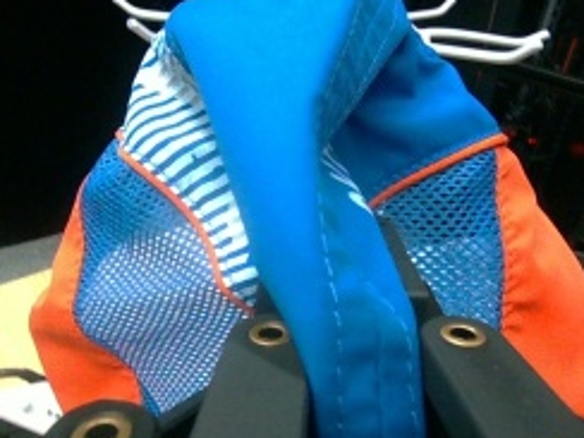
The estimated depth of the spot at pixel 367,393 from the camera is 0.07 m.
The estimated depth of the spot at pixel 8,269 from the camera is 1.56 m.
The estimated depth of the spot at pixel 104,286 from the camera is 0.12 m.
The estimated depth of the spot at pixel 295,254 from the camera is 0.08 m.
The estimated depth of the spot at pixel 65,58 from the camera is 1.51 m.
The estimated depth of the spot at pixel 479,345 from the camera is 0.07 m.
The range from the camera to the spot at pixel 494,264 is 0.12 m.
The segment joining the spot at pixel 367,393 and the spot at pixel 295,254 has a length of 0.02 m.
